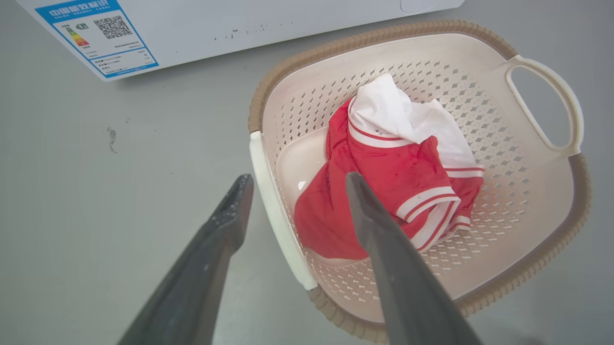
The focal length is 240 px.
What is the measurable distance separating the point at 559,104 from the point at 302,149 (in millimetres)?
496

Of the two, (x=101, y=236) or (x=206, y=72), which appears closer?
(x=101, y=236)

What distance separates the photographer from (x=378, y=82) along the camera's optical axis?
0.28m

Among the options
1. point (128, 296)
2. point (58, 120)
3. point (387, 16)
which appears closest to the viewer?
point (128, 296)

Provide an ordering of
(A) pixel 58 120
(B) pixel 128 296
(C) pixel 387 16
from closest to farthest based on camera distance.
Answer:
(B) pixel 128 296, (A) pixel 58 120, (C) pixel 387 16

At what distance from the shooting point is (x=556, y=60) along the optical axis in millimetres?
451

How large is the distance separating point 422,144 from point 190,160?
0.995ft

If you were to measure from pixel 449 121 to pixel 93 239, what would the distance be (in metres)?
0.49

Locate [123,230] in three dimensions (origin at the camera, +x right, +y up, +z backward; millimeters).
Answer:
(-235, -85, -294)

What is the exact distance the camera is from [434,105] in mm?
326

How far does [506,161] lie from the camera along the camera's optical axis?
0.28 meters

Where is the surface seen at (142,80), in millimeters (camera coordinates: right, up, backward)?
(-248, 128, -347)

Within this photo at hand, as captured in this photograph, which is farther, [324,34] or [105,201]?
[324,34]

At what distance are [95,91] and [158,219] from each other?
221 mm

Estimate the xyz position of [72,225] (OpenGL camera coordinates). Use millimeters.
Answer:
(-304, -79, -289)

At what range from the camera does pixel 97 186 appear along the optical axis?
0.998ft

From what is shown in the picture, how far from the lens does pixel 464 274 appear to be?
0.666 ft

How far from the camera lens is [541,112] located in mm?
409

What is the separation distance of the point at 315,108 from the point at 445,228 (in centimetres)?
21.1

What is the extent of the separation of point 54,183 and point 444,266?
1.596 feet

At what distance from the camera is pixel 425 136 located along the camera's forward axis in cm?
27.0

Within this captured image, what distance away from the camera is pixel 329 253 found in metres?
0.28
